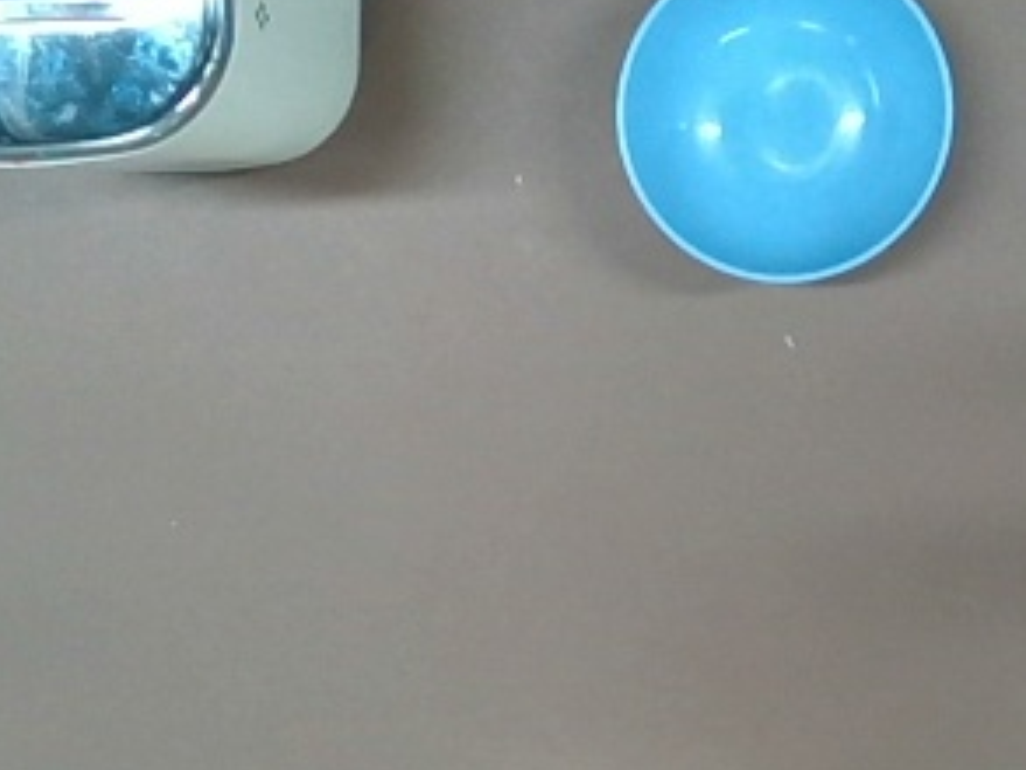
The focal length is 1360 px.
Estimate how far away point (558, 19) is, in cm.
59.1
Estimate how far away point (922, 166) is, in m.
0.561
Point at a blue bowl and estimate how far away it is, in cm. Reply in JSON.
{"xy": [789, 103], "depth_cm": 58.1}
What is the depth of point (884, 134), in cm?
57.1
